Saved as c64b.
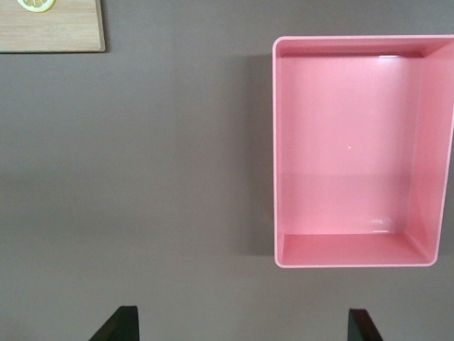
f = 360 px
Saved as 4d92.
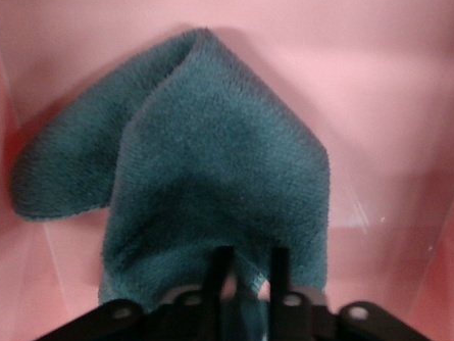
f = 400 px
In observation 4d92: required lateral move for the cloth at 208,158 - left
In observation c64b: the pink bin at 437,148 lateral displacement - right: 25 centimetres
